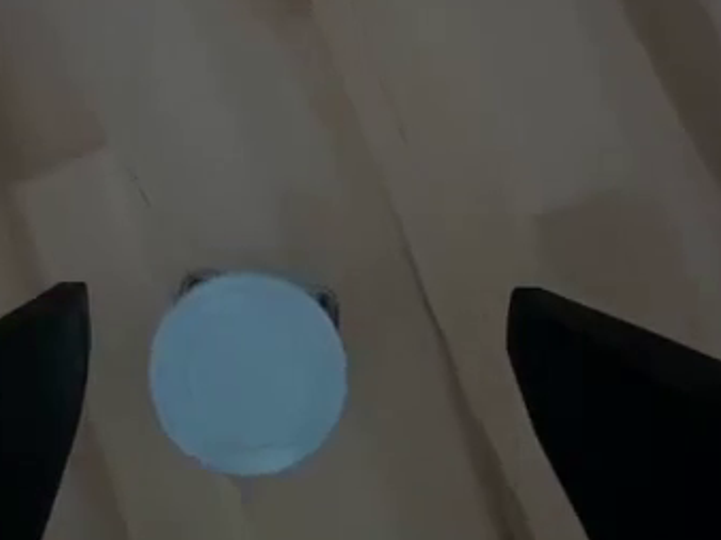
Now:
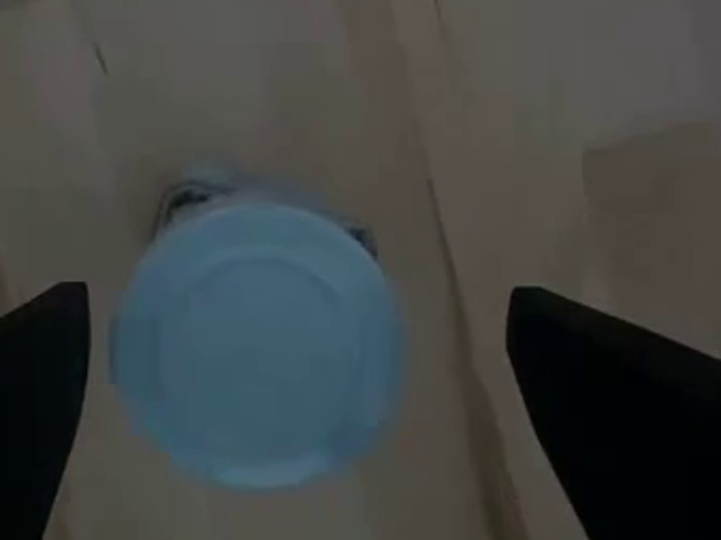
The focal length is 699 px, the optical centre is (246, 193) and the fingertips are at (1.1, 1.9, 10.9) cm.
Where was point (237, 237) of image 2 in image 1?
[222, 291]
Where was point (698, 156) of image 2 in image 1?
[632, 212]
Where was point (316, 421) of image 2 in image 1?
[288, 416]
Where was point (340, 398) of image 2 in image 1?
[305, 398]
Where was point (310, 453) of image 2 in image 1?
[288, 440]
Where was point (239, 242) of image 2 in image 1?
[224, 293]
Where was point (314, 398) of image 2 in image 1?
[286, 399]
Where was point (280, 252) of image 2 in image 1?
[252, 299]
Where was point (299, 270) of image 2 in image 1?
[267, 310]
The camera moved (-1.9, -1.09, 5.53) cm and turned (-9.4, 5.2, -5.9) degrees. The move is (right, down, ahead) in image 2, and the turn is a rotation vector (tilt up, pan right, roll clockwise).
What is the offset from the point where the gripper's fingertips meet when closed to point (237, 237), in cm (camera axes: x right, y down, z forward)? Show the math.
In image 1: (222, 291)
Lens distortion: small
With the camera's turn undone = (222, 291) rotated by (9.4, -5.2, 5.9) degrees = (155, 170)
Shift in x = 155 - 237 = -82 px
Pixels from centre = 155 - 246 = -91 px
Depth = (focal length * move right - pixels from centre * move ahead) / shift = (699 * (-1.9) - (-91) * 5.53) / (-82) = (-1328.1 - (-503.23)) / (-82) = -824.87 / (-82) = 10.1 cm
Right of the camera = (x - centre x) * depth / focal length = (237 - 246) * 10.1 / 699 = -0.1 cm
Down from the camera = (y - centre y) * depth / focal length = (237 - 193) * 10.1 / 699 = 0.6 cm
Offset = (right, down, depth) - fingertips = (-0.1, 0.6, 10.1) - (1.1, 1.9, 10.9) = (-1.2, -1.3, -0.8) cm
Between the fingers? maybe
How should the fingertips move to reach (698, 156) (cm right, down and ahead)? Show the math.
In image 1: (632, 212)
Lens distortion: small
With the camera's turn undone = (632, 212) rotated by (9.4, -5.2, 5.9) degrees = (556, 134)
Shift in x = 556 - 698 = -142 px
Pixels from centre = 556 - 246 = 310 px
Depth = (focal length * move right - pixels from centre * move ahead) / shift = (699 * (-1.9) - 310 * 5.53) / (-142) = (-1328.1 - 1714.3) / (-142) = -3042.4 / (-142) = 21.4 cm
Right of the camera ~ 14.0 cm
Down from the camera ~ -1.1 cm
Offset = (right, down, depth) - fingertips = (14.0, -1.1, 21.4) - (1.1, 1.9, 10.9) = (12.9, -3.0, 10.5) cm
Between the fingers? no
